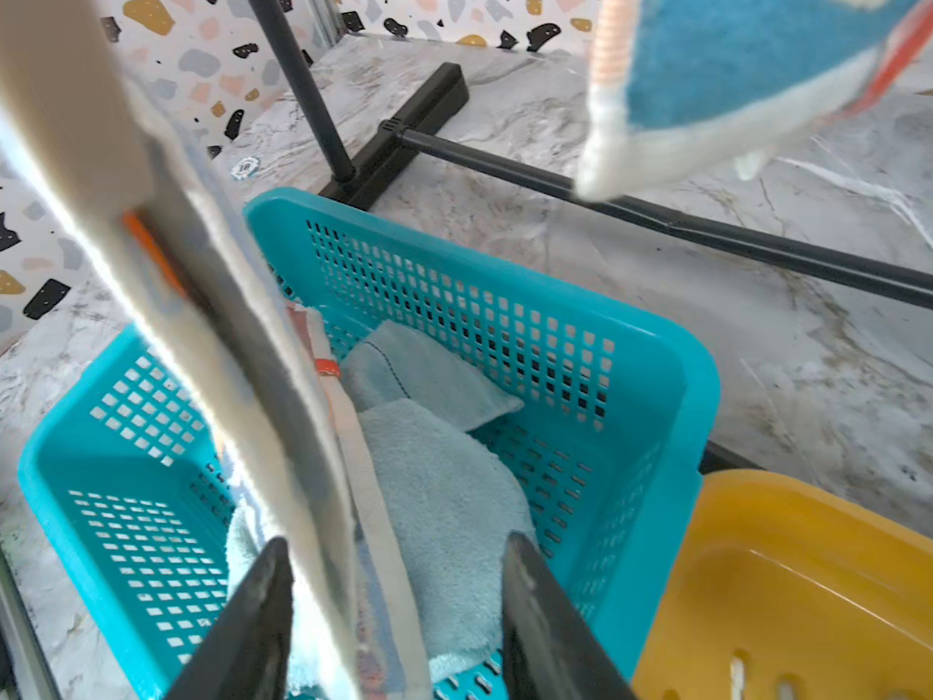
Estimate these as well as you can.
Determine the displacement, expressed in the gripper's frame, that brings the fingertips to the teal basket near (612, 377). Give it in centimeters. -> right by 11.8 / down by 8.3 / forward by 16.4
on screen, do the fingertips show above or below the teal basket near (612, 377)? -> below
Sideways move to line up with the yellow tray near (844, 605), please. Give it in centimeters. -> right by 21.3
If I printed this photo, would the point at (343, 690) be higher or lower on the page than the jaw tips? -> lower
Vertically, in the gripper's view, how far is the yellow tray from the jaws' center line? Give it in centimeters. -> down by 15.0
